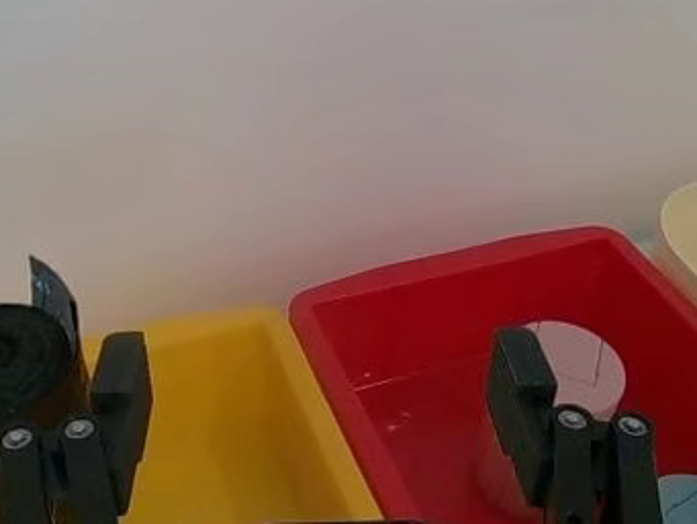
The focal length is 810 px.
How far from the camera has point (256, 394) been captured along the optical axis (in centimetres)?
39.9

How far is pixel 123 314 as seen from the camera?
429mm

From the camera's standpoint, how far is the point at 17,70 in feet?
1.088

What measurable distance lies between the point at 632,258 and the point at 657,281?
0.065ft

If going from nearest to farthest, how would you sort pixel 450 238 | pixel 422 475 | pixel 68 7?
1. pixel 68 7
2. pixel 422 475
3. pixel 450 238

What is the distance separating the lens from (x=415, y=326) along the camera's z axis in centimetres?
42.7

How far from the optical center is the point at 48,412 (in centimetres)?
20.6

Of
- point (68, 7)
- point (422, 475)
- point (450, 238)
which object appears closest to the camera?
point (68, 7)

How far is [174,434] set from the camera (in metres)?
0.401

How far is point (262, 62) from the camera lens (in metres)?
0.370

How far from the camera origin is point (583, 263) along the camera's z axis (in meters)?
0.446

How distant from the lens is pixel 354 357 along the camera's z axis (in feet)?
1.389

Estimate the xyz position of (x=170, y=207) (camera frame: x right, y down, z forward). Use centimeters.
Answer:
(-8.9, -2.7, 40.0)

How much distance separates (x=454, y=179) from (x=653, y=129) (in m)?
0.133

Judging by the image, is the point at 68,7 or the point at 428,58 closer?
the point at 68,7

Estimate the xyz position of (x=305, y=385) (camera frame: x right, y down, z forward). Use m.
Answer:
(-0.019, 0.055, 0.356)

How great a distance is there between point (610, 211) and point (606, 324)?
0.104 meters

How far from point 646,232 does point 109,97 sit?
36.9 cm

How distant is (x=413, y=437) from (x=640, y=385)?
0.123 metres

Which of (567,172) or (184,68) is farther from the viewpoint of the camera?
(567,172)

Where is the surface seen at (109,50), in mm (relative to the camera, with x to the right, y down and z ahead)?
(-102, -90, 341)

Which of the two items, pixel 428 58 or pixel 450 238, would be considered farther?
pixel 450 238

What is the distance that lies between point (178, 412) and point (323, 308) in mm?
89
